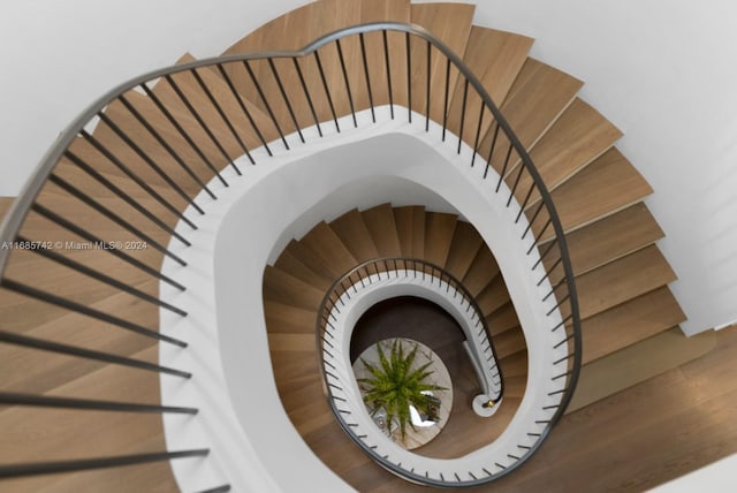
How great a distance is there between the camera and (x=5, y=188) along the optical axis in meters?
4.54

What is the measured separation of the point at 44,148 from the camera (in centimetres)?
457

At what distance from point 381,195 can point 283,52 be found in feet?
12.1

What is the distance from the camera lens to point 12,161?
176 inches

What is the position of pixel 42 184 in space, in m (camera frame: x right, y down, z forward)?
(-1.15, -0.22, 1.63)

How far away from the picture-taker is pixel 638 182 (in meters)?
4.50

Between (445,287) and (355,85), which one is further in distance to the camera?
(445,287)

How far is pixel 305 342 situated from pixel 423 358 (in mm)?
3102

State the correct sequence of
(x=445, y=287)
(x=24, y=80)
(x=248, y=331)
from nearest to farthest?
1. (x=248, y=331)
2. (x=24, y=80)
3. (x=445, y=287)

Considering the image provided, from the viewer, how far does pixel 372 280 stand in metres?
7.08

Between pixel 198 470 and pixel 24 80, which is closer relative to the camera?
pixel 198 470

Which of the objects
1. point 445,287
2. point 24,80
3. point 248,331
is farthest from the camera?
point 445,287

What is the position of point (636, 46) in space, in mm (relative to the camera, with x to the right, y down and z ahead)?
(2311, -1724, 3994)

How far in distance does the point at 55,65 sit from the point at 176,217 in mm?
2307

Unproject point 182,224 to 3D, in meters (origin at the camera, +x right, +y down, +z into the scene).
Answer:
(-1.29, -0.16, 3.21)

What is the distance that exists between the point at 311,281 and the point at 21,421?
397cm

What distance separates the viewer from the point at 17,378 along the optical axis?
2531mm

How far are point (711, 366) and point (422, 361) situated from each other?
4.32 meters

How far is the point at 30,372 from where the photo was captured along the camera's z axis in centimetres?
255

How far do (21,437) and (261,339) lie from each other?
5.58ft

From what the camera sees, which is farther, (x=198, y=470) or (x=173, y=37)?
(x=173, y=37)

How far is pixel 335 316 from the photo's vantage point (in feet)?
21.8

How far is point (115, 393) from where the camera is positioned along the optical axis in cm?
249
